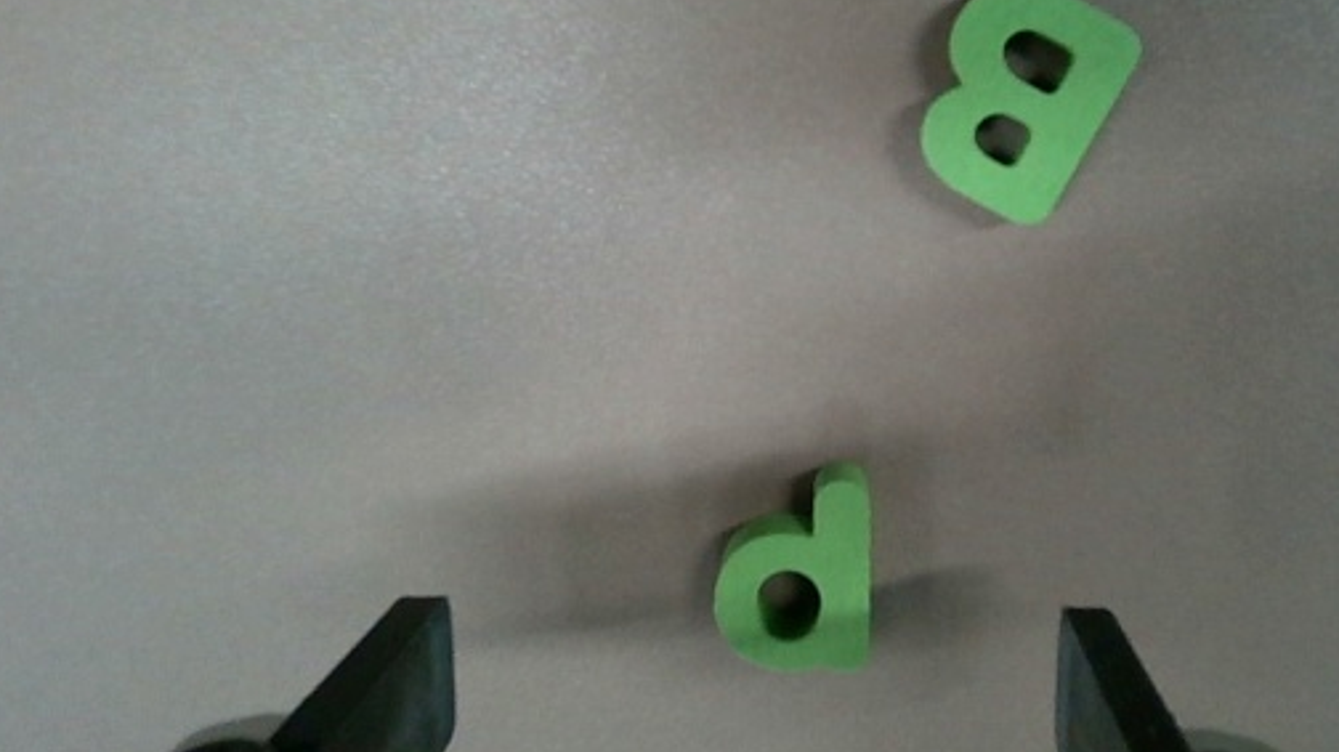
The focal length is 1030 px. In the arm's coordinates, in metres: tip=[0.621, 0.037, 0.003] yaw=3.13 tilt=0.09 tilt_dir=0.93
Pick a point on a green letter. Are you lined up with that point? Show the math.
Green letter: pixel (1053, 115)
Where the gripper would land: (757, 649)
Gap right in the picture ≈ 0.045 m
Gap up in the picture ≈ 0.085 m
Picture right, in the arm's axes = (cos(yaw), sin(yaw)) = (cos(3.13), sin(3.13)) = (-1.000, 0.012)
Picture up, in the arm's axes = (-sin(yaw), cos(yaw)) = (-0.012, -1.000)
Move = gap right · picture right + gap up · picture up = 0.045 · (-1.000, 0.012) + 0.085 · (-0.012, -1.000) = (-0.046, -0.084) m
Goal = tip + move = (0.621, 0.037) + (-0.046, -0.084) = (0.575, -0.047) m
Length of the move = √((-0.046)² + (-0.084)²) = 0.096 m
Lined up (within 0.02 m)? 0.096 ≥ 0.02, so no
